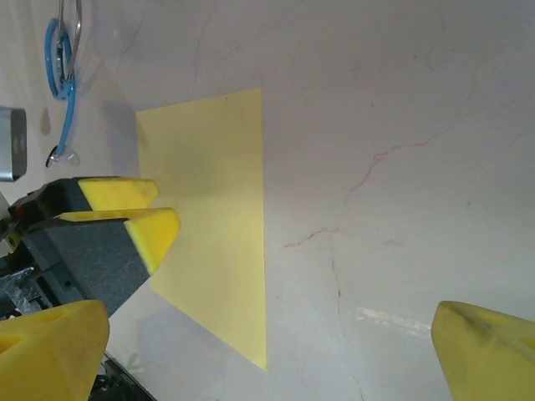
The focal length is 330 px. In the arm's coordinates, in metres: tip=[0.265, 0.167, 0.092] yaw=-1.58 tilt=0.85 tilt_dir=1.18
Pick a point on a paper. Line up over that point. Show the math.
Paper: at (213, 210)
Spot straight below the gripper: (401, 253)
Error right in the picture ≈ -0.149 m
Error up in the picture ≈ -0.003 m
Picture right, in the arm's axes = (cos(yaw), sin(yaw)) = (cos(-1.58), sin(-1.58)) = (-0.009, -1.000)
Picture up, in the arm's axes = (-sin(yaw), cos(yaw)) = (1.000, -0.009)
Move = error right × picture right + error up × picture up = -0.149 × (-0.009, -1.000) + (-0.003) × (1.000, -0.009) = (-0.002, 0.149) m
Target = tip + move = (0.265, 0.167) + (-0.002, 0.149) = (0.263, 0.316) m
Distance to move = √((-0.002)² + 0.149²) = 0.149 m
Lined up to begin with (within 0.02 m)? 0.149 ≥ 0.02, so no
